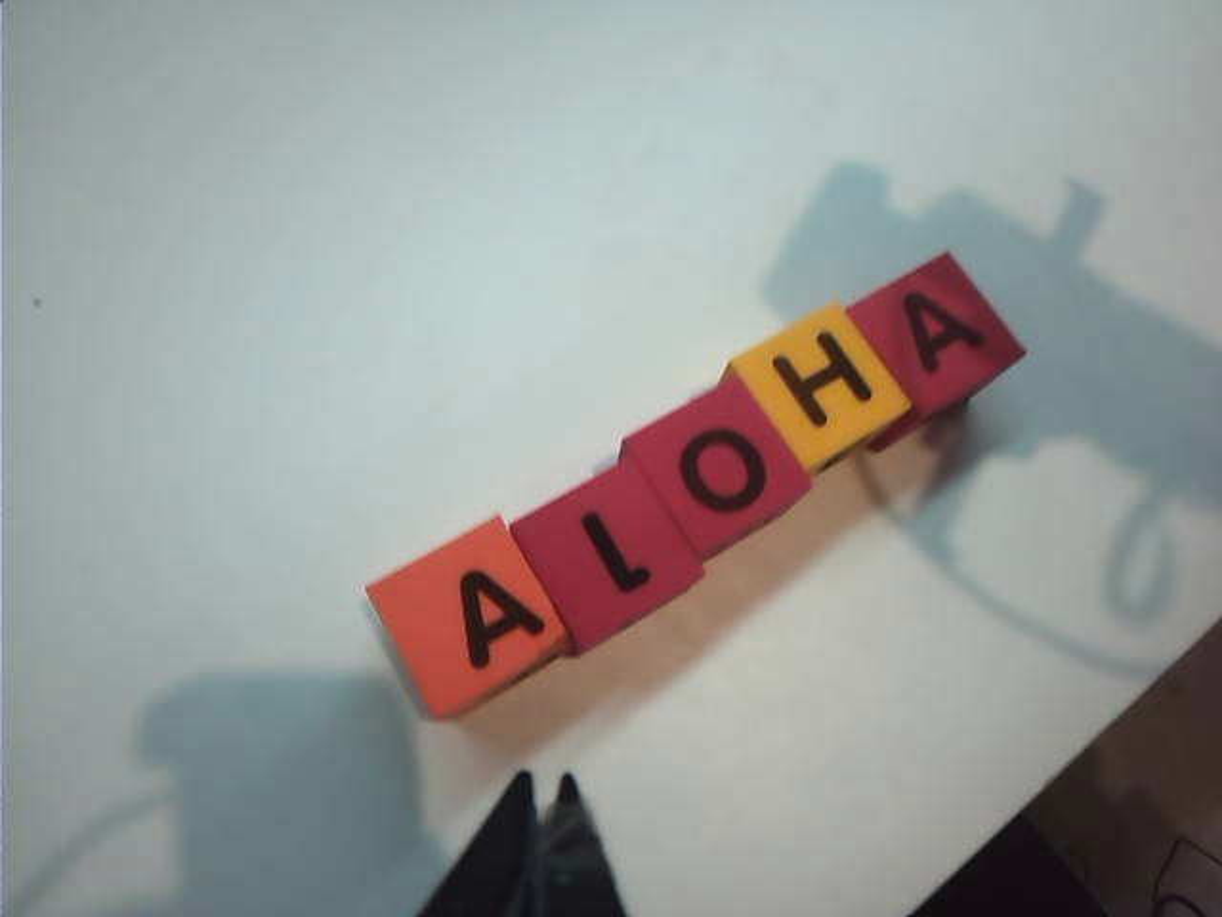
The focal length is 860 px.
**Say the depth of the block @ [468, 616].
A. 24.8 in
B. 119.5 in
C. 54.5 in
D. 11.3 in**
D

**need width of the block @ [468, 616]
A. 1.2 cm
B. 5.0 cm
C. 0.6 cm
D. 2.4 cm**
B

